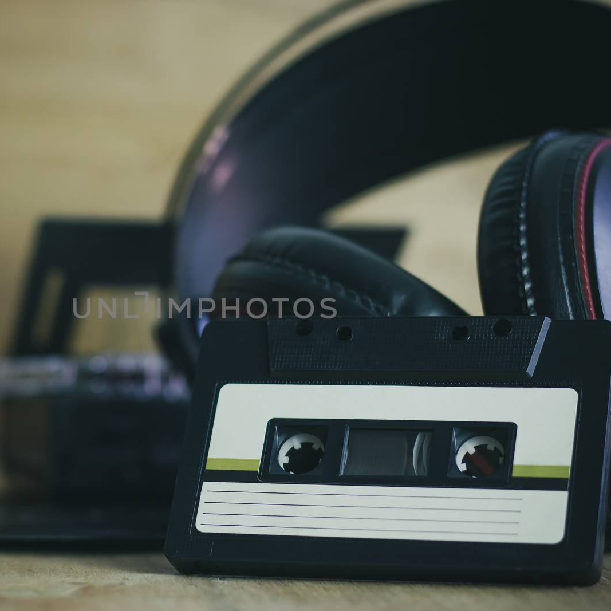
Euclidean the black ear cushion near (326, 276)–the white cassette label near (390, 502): 6.2 cm.
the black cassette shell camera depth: 33.1 cm.
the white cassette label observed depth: 31.9 cm.
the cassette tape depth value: 32.7 cm.
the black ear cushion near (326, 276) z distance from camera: 34.7 cm.
